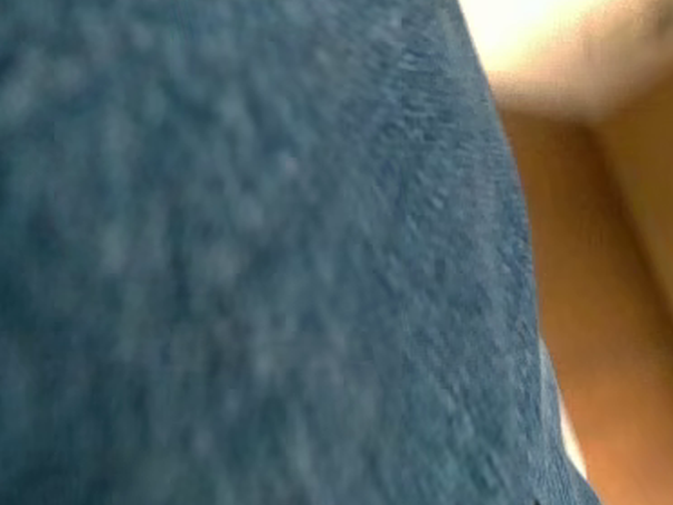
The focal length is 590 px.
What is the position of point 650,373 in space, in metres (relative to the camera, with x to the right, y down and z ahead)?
(0.469, 0.182, 0.829)

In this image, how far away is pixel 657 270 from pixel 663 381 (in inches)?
7.60

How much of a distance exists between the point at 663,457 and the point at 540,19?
60.7 centimetres

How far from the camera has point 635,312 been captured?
0.877m

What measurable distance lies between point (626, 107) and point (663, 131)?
7.6 cm

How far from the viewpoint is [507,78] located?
0.741 m

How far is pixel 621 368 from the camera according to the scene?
0.791 meters

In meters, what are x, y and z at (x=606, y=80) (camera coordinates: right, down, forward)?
(0.396, -0.252, 0.820)

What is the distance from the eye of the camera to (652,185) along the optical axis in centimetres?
92.0

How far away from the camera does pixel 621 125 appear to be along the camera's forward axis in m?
0.945

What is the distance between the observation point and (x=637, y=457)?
0.736 m

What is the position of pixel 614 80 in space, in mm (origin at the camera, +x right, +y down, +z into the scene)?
(410, -254, 826)

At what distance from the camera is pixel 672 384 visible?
851mm

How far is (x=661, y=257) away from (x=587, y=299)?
22.2cm

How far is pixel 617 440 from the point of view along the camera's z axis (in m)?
0.723

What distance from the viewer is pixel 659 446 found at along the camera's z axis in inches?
30.34
